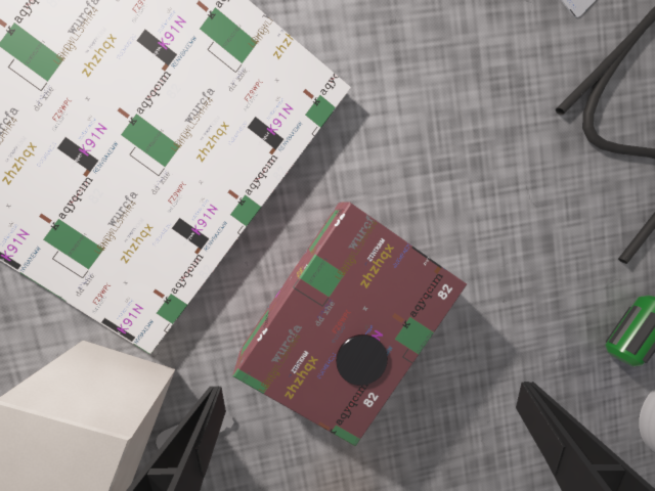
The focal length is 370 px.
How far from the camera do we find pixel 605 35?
209 millimetres

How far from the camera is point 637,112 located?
0.709ft

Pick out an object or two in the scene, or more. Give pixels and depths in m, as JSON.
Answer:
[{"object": "coin", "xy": [361, 359], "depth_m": 0.173}, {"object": "box", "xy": [342, 307], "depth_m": 0.172}, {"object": "book", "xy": [144, 145], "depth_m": 0.176}]

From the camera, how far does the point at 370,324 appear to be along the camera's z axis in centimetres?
17.4

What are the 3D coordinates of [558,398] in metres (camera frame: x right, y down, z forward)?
(0.145, 0.096, 0.232)

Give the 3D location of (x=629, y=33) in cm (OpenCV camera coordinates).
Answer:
(17.2, -12.1, 21.0)

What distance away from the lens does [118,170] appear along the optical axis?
176mm

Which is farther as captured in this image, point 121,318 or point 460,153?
point 460,153

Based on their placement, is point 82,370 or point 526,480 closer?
point 82,370

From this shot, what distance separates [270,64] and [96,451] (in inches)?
7.10

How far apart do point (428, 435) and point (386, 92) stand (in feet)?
0.658

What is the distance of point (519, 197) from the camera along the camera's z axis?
0.700ft

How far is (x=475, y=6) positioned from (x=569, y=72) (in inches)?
2.58

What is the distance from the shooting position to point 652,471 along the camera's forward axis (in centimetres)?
24.7

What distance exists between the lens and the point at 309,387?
0.174 meters

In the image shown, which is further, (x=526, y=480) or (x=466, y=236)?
(x=526, y=480)

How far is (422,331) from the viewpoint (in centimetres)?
17.8

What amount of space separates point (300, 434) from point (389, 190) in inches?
5.84
